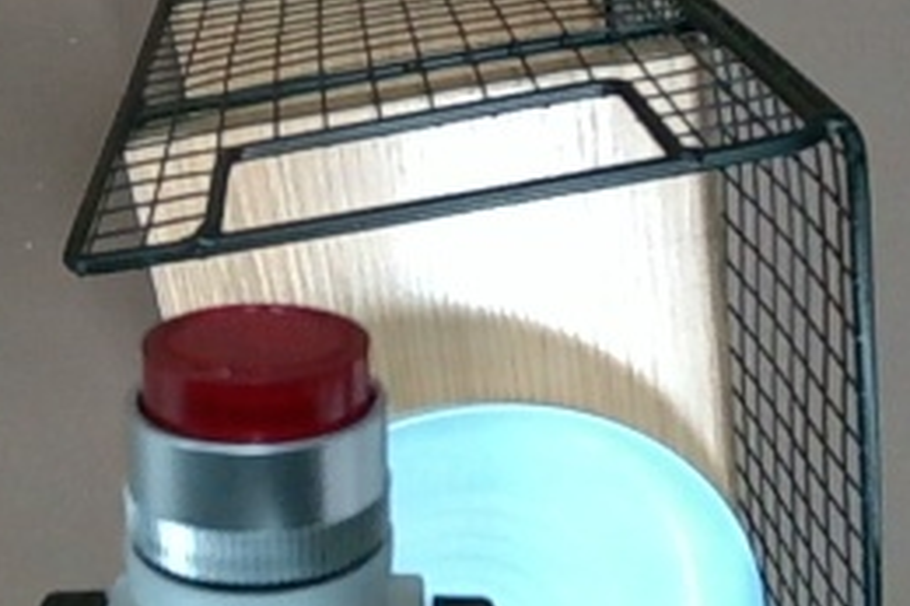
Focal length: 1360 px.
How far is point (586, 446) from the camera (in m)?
0.378
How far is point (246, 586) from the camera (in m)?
0.134
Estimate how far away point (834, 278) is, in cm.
28.6
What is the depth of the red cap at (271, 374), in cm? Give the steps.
Actual span ≈ 2.3 cm
Opposite edges: (145, 374), (369, 374)
Span in pixels = 369 − 145 = 224 px
Distance = focal length × actual span / span in pixels = 1360 × 2.3 / 224 = 14.0 cm
